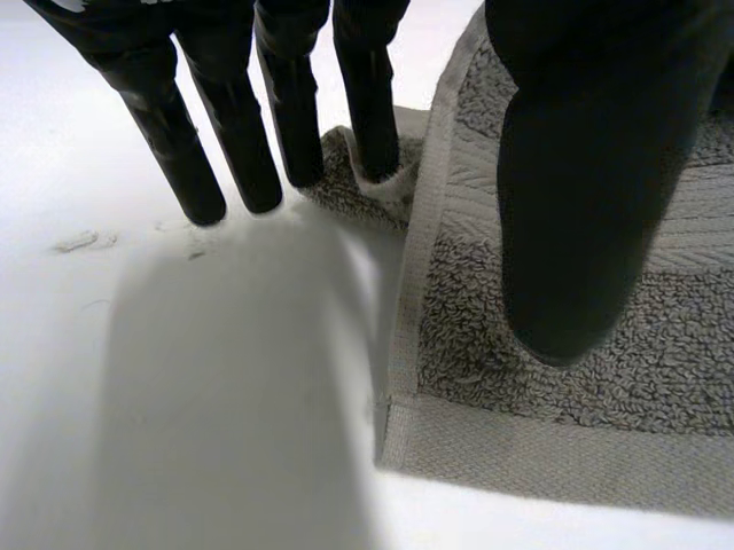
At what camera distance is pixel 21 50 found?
0.37 meters

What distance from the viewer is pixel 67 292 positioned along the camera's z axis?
23.4 centimetres
